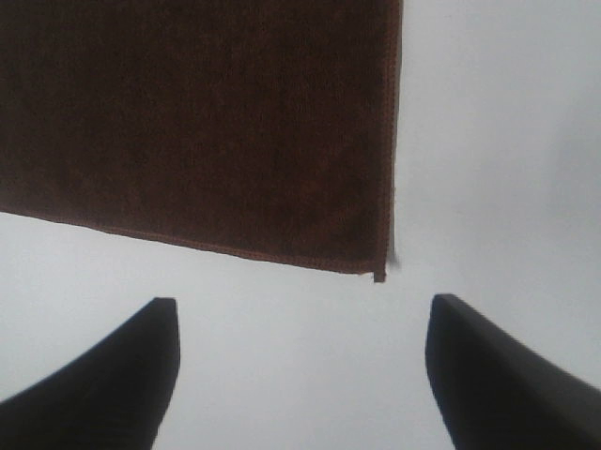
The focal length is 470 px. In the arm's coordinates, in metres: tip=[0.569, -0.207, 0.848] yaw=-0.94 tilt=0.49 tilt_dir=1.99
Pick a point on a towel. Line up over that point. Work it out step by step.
Towel: at (198, 112)
Going straight down, the gripper lands at: (399, 228)
Gap right in the picture ≈ -0.109 m
Gap up in the picture ≈ 0.044 m
Picture right, in the arm's axes = (cos(yaw), sin(yaw)) = (cos(-0.94), sin(-0.94)) = (0.590, -0.808)
Picture up, in the arm's axes = (-sin(yaw), cos(yaw)) = (0.808, 0.590)
Move = gap right * picture right + gap up * picture up = -0.109 * (0.590, -0.808) + 0.044 * (0.808, 0.590) = (-0.029, 0.114) m
Goal = tip + move = (0.569, -0.207) + (-0.029, 0.114) = (0.540, -0.093) m
Length of the move = sqrt((-0.029)^2 + 0.114^2) = 0.118 m
Lined up to begin with (within 0.02 m)? 0.118 >= 0.02, so no
